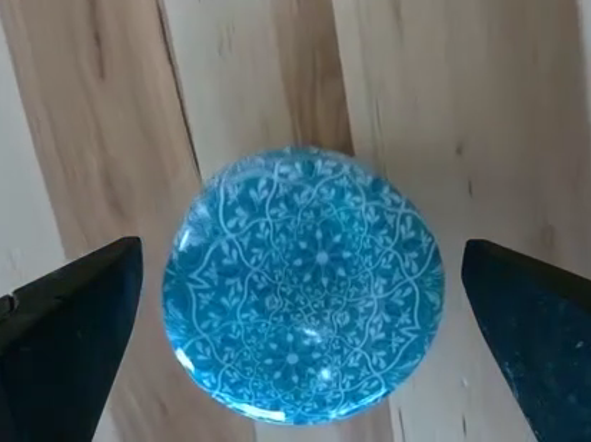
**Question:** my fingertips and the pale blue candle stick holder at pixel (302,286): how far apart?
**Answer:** The fingertips are 1.3 cm from the pale blue candle stick holder at pixel (302,286).

